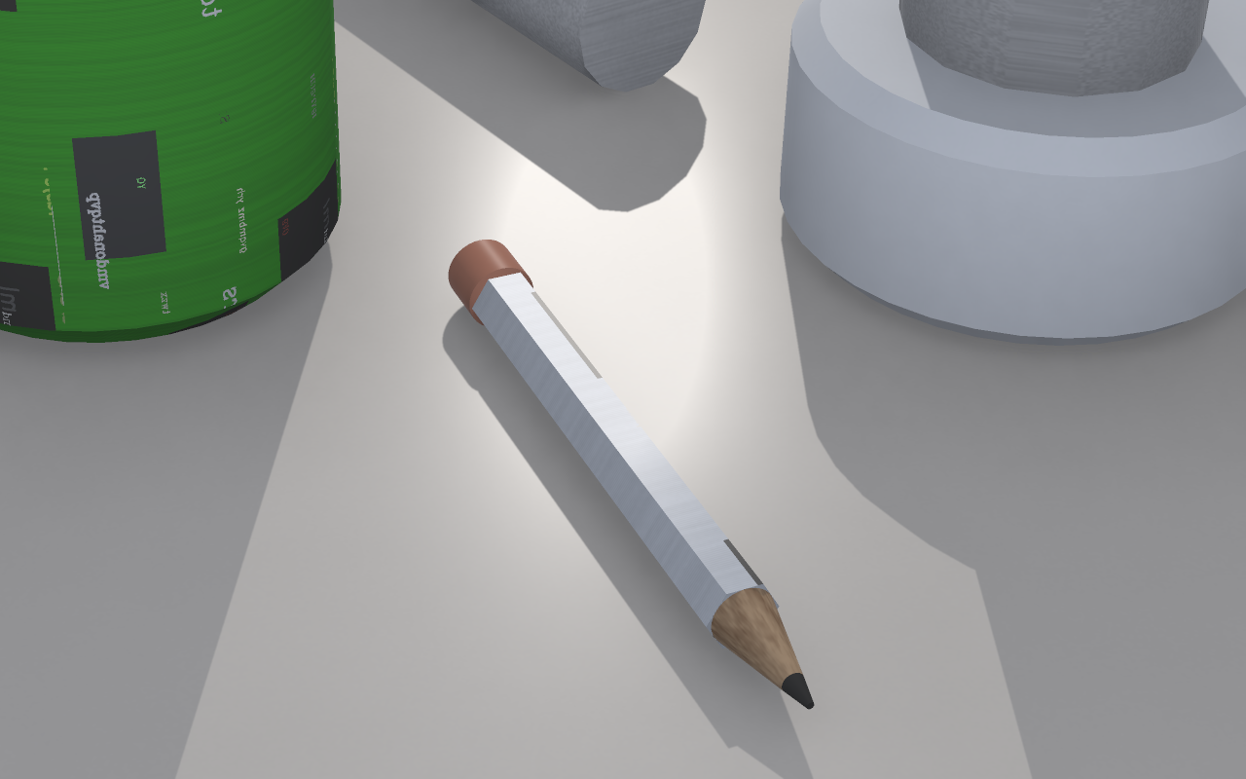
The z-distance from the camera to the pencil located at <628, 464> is 321 millimetres.
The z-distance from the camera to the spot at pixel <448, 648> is 305 millimetres.
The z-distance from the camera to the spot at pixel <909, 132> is 349 millimetres.
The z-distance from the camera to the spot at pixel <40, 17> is 320 millimetres.
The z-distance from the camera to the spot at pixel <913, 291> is 361 millimetres.
